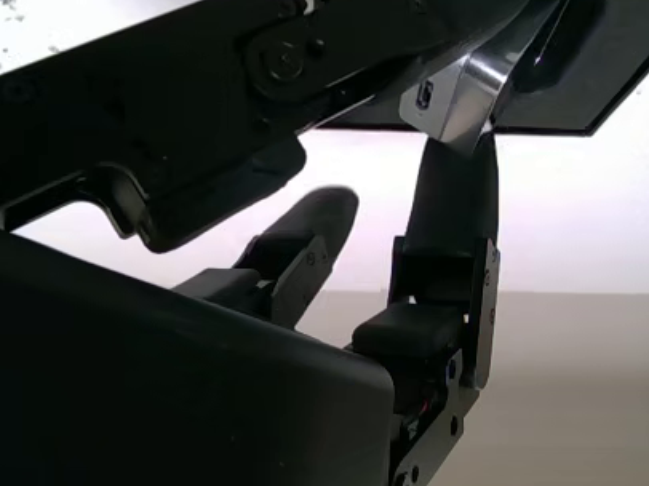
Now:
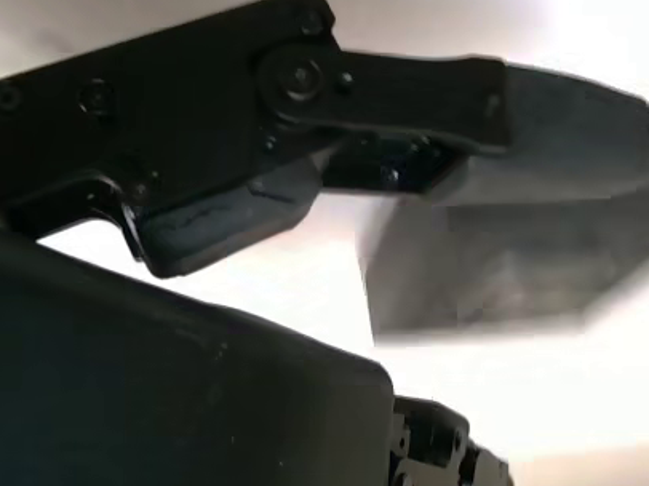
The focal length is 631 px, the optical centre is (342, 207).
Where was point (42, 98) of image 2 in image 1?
on the gripper
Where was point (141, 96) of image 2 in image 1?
on the gripper
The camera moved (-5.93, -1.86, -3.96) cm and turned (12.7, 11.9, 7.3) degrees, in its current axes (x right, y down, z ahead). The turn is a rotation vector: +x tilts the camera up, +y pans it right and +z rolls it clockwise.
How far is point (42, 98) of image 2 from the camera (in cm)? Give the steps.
In image 1: it moves with the camera, so can't triangulate
Estimated depth ≈ 7.5 cm
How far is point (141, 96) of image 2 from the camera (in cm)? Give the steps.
In image 1: it moves with the camera, so can't triangulate
Estimated depth ≈ 7.9 cm
